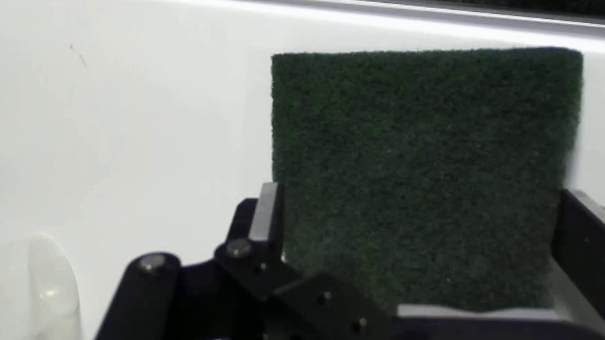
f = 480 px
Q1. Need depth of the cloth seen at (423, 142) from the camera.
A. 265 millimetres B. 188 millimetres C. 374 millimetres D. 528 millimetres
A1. B

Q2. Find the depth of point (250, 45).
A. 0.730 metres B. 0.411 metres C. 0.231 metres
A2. C

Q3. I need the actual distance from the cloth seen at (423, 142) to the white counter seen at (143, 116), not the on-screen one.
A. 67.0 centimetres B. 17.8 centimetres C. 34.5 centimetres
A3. B

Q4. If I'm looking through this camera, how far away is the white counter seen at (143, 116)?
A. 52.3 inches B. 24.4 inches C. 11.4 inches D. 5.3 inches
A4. C

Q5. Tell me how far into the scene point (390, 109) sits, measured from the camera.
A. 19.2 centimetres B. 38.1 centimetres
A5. A

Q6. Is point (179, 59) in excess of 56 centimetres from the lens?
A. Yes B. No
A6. B

